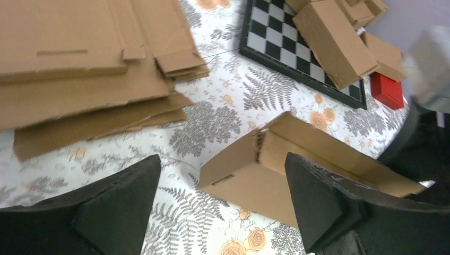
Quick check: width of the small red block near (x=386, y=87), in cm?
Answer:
8.9 cm
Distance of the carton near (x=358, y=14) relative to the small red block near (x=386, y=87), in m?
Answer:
0.188 m
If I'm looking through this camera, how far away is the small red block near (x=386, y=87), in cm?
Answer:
55.4 cm
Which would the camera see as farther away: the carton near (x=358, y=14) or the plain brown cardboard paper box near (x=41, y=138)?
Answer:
the carton
